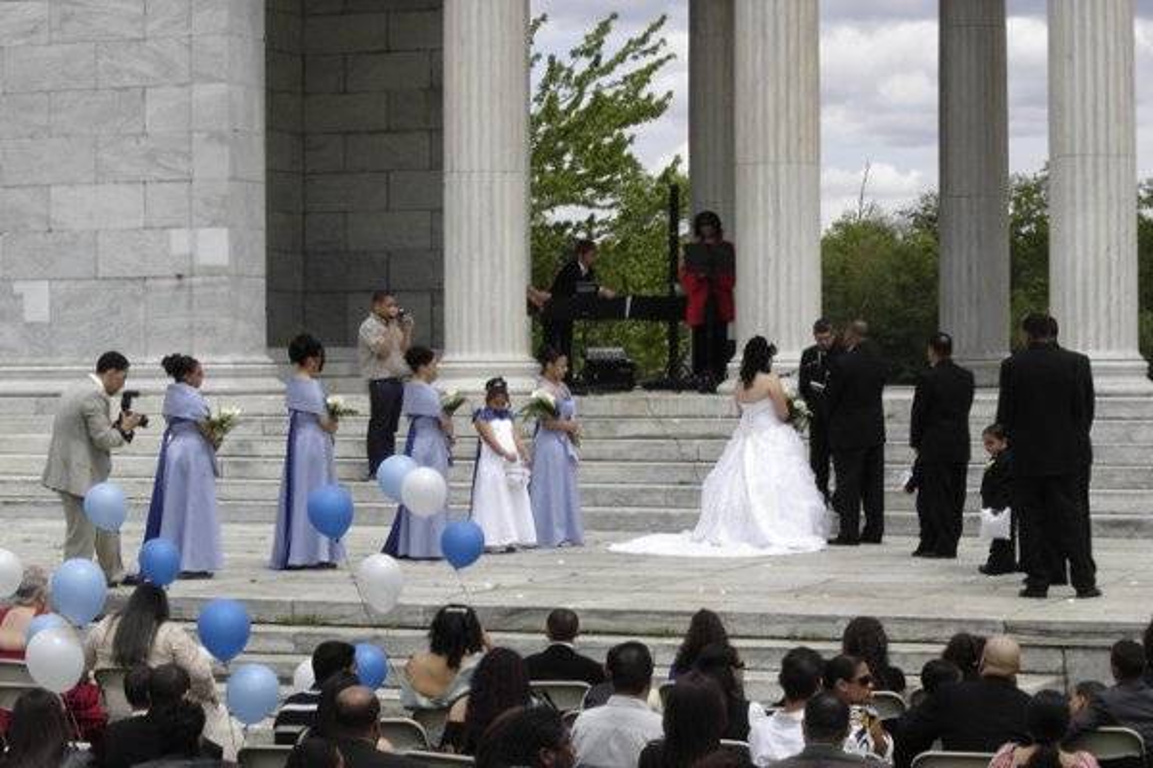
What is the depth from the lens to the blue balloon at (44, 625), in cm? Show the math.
Edges: (26, 638), (65, 620)
True size parallel to the image plane ≈ 23.5 cm
Apparent size = sqrt((65 - 26)^2 + (638 - 620)^2) = 43 px
Focal length ≈ 3130 px
Distance from the camera = focal length * true size / apparent size = 3130 * 23.5 / 43 = 1710.6 cm
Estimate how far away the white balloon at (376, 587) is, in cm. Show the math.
Edges: (380, 552), (380, 614)
True size parallel to the image plane ≈ 37.5 cm
Apparent size = 614 - 552 = 62 px
Distance from the camera = focal length * true size / apparent size = 3130 * 37.5 / 62 = 1893.1 cm
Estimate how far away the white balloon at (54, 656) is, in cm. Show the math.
Edges: (59, 626), (59, 694)
True size parallel to the image plane ≈ 34.3 cm
Apparent size = 694 - 626 = 68 px
Distance from the camera = focal length * true size / apparent size = 3130 * 34.3 / 68 = 1578.8 cm
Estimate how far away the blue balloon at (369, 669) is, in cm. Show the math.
Edges: (372, 643), (372, 689)
True size parallel to the image plane ≈ 25.2 cm
Apparent size = 689 - 643 = 46 px
Distance from the camera = focal length * true size / apparent size = 3130 * 25.2 / 46 = 1714.7 cm
